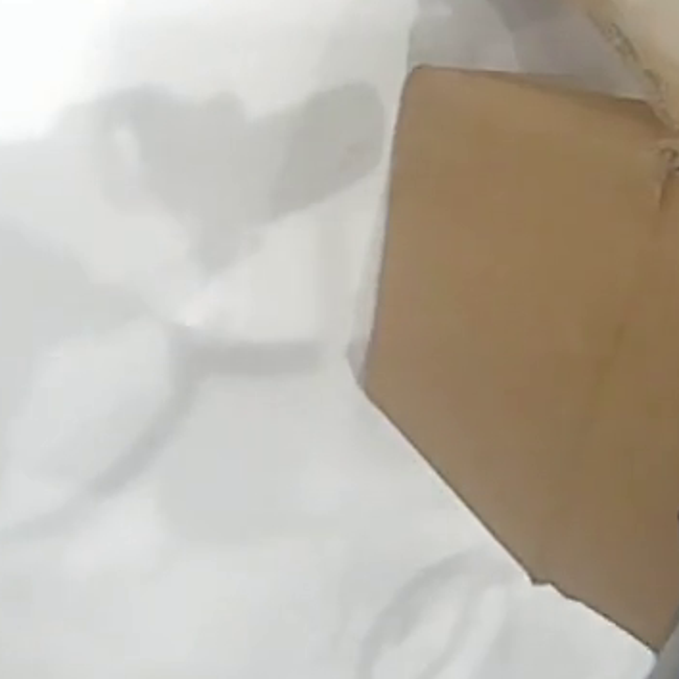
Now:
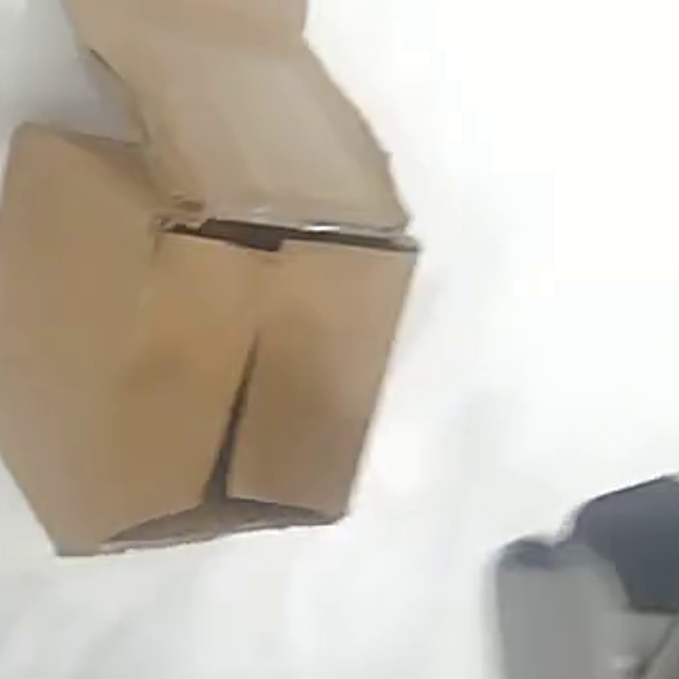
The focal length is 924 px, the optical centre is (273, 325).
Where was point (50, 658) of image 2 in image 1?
[457, 653]
